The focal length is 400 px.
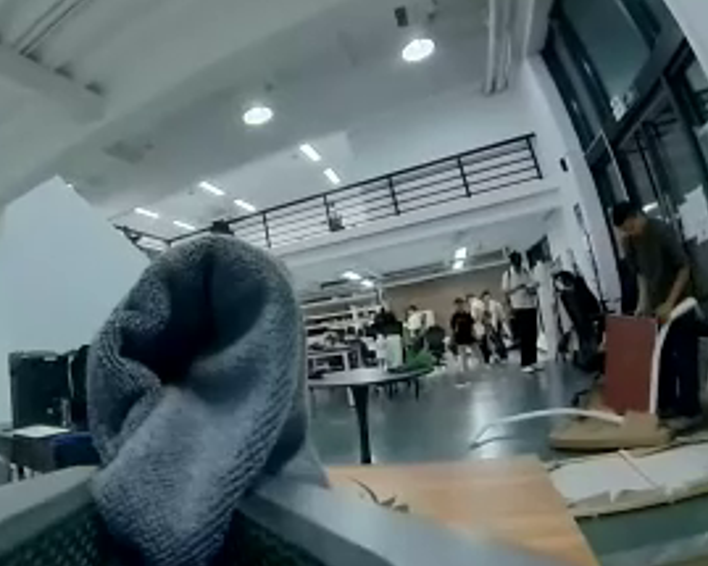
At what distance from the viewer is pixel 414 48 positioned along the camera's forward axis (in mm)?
6035

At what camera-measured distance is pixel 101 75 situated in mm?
1837

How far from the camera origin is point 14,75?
1364mm

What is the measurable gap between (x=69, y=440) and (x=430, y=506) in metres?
1.693

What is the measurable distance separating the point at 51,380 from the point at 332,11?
3626 millimetres

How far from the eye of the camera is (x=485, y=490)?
1243 millimetres

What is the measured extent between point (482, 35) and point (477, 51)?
42.1 centimetres

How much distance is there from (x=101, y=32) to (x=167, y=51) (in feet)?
1.257

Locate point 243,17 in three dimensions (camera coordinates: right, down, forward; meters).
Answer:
(-0.449, -1.338, 1.735)

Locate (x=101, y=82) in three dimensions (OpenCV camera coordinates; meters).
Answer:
(-1.420, -1.250, 1.893)

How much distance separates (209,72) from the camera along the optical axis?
1.871 metres

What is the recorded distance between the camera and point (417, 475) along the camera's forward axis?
4.737 ft

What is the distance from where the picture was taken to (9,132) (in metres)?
1.939

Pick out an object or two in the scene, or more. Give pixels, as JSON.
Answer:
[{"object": "cloth", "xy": [188, 401]}]

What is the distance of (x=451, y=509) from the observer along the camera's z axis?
114.4 centimetres

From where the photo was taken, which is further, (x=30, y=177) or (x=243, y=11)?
(x=30, y=177)

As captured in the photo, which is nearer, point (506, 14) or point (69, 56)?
point (69, 56)

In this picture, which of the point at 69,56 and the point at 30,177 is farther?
the point at 30,177
